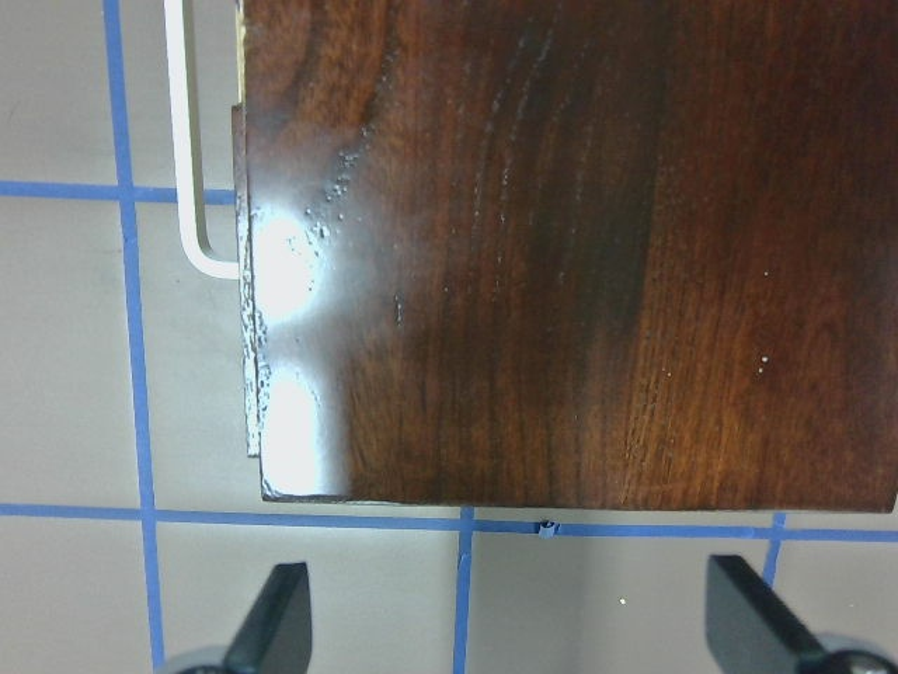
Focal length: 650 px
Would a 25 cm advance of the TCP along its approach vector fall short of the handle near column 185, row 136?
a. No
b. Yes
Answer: a
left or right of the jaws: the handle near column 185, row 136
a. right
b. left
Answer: b
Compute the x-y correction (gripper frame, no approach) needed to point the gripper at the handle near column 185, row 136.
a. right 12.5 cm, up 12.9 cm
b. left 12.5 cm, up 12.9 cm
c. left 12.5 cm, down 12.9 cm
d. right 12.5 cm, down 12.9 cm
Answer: b
